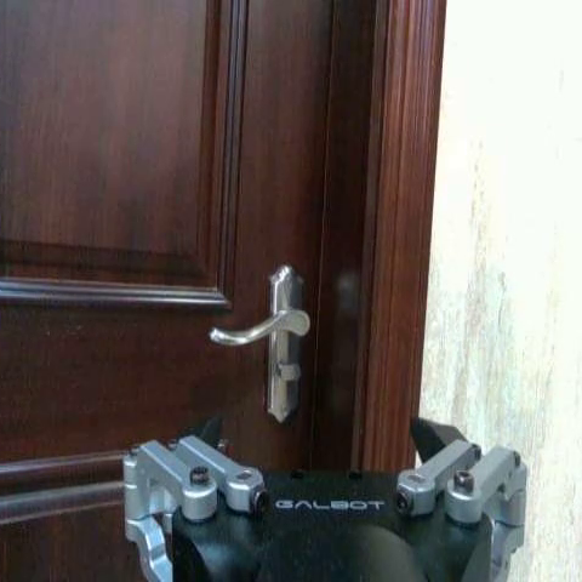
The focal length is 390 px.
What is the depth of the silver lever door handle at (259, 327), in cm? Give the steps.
Real size ≈ 11.7 cm
Opposite edges: (210, 336), (309, 320)
Size in pixels = √((309 - 210)² + (336 - 320)²) = 100 px
Distance from the camera = focal length × real size / size in pixels = 390 × 11.7 / 100 = 45.6 cm
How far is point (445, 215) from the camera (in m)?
0.480
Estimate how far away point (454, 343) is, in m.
0.495
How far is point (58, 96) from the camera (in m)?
0.394
